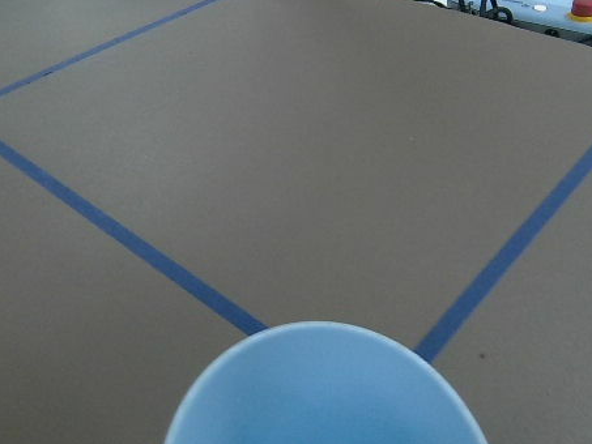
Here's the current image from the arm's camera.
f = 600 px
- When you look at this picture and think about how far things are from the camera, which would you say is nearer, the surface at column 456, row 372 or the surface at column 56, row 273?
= surface at column 456, row 372
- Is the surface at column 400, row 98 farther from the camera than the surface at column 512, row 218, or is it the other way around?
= surface at column 400, row 98
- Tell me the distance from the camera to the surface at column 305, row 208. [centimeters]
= 36.4
